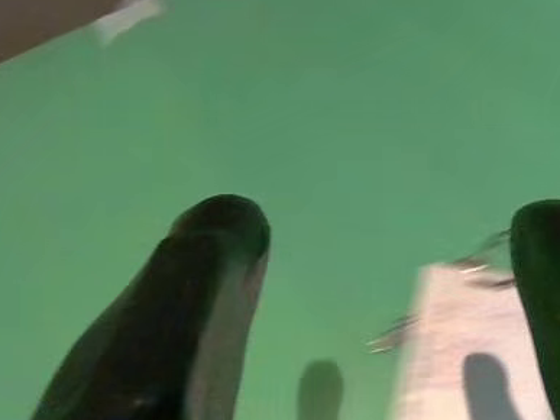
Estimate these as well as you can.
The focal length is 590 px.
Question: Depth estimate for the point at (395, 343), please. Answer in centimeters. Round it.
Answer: 23 cm

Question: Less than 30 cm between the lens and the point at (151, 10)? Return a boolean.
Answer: false

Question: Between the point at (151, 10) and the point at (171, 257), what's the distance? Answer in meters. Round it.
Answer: 0.38 m

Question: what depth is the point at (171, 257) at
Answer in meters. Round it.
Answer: 0.08 m

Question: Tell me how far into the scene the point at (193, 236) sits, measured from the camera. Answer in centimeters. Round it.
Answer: 8 cm

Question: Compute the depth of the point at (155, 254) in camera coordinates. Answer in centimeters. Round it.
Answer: 8 cm

